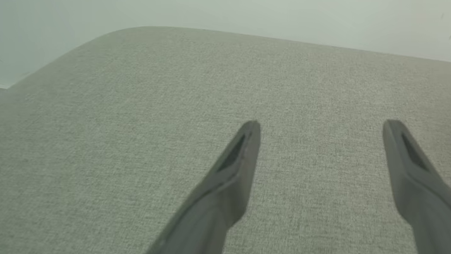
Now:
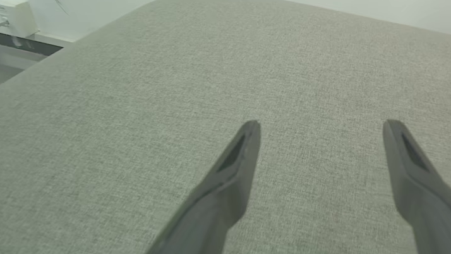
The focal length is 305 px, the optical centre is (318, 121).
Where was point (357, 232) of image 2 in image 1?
out of view
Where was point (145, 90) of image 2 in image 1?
[65, 149]
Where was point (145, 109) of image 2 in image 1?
[64, 171]
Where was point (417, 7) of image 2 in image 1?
[360, 29]
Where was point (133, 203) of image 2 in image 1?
out of view
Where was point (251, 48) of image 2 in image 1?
[184, 90]
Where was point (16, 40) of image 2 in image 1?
out of view
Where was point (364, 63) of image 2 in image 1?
[301, 95]
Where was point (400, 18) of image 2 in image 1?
[345, 40]
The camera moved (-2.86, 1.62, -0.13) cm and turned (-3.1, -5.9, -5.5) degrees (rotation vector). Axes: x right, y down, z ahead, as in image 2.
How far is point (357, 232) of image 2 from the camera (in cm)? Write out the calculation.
In image 1: out of view, so can't triangulate
Depth by eye ~ 18.2 cm
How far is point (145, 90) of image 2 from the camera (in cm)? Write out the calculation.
In image 1: (65, 149)
Lens distortion: too large to triangulate
Depth by eye ~ 25.2 cm
